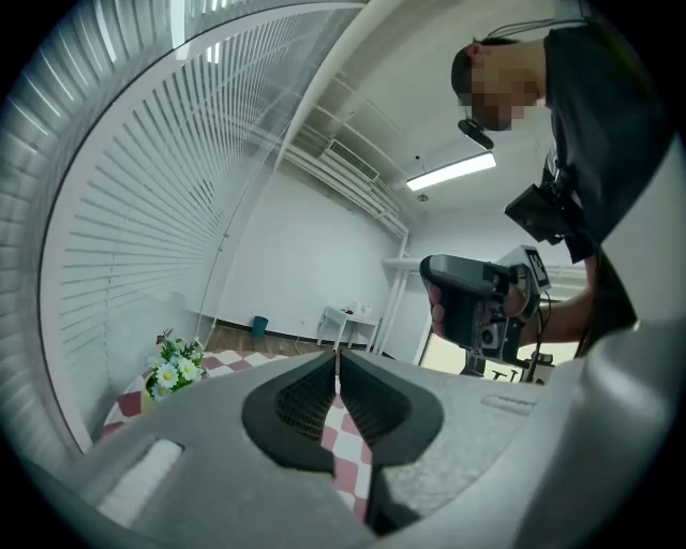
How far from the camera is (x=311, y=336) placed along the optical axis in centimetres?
279.7

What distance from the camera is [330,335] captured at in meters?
2.972

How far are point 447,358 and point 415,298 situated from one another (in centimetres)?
134.3

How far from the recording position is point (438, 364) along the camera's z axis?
8.168 feet

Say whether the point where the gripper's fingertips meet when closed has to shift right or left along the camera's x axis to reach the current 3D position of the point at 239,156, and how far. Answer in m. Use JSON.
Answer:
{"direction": "left", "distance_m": 0.470}

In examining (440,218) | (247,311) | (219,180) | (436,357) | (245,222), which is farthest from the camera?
(440,218)

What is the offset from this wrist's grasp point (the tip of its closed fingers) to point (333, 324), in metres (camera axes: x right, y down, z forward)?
(-0.142, 0.893, 2.866)

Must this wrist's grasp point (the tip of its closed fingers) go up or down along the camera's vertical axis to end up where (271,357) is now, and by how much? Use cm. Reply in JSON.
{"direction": "down", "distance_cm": 29.5}

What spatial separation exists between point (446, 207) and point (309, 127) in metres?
2.926

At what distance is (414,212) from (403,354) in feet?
9.938

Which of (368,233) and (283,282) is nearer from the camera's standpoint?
(283,282)

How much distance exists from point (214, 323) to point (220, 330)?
132 millimetres

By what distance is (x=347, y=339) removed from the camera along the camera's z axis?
10.721ft

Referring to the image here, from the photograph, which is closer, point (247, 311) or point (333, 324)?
point (247, 311)

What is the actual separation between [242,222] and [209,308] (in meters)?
0.915

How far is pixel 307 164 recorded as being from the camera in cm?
208.1

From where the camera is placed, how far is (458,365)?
2229 millimetres

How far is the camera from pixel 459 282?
138 mm

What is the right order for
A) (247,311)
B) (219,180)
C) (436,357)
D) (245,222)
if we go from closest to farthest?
(219,180)
(245,222)
(247,311)
(436,357)

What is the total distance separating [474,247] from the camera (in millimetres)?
2423

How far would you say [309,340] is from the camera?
276.4cm

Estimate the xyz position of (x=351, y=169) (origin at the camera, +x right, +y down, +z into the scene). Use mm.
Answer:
(156, -1613, 2220)

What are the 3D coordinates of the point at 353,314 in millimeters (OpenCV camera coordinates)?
(221, 726, 2850)

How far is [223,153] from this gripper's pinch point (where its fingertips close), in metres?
0.703

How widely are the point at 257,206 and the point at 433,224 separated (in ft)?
11.216

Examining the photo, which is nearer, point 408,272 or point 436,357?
point 436,357

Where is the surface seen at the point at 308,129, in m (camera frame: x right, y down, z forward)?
(-0.479, -2.134, 1.859)
